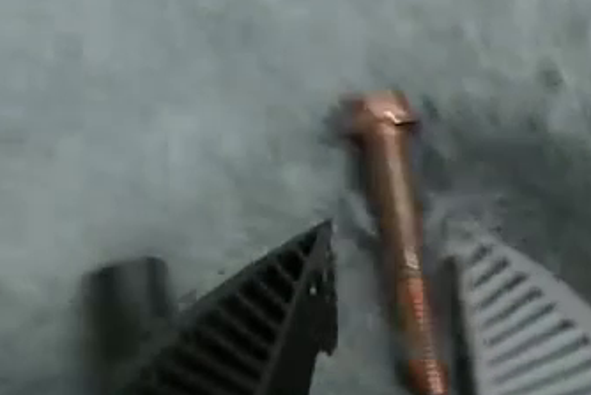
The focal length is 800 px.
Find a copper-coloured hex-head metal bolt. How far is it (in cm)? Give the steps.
Pixel: (384, 116)
Endpoints: (378, 93), (413, 386)
Apparent size = √((413 − 378)² + (386 − 93)²) = 295 px
Physical size ≈ 7.7 cm
Distance = focal length × physical size ÷ apparent size = 800 × 7.7 ÷ 295 = 20.9 cm
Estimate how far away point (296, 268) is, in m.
0.124
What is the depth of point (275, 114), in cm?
23.2
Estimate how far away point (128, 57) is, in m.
0.249
